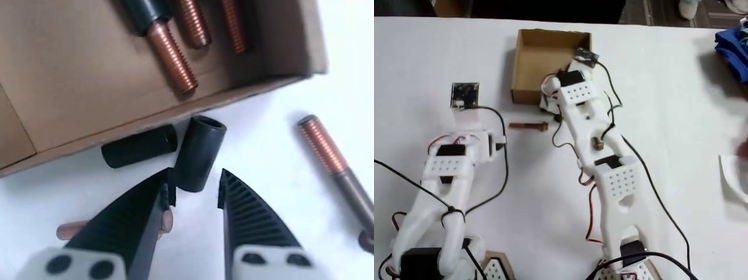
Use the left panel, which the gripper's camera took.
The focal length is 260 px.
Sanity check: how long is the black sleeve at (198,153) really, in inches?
around 1.5 in
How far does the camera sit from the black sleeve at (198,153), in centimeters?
About 12.4 cm.
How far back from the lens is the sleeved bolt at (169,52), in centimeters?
Approximately 11.8 cm.
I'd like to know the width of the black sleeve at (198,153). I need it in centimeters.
Roughly 1.7 cm.
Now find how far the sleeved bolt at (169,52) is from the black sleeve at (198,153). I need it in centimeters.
Roughly 4.8 cm in a straight line.
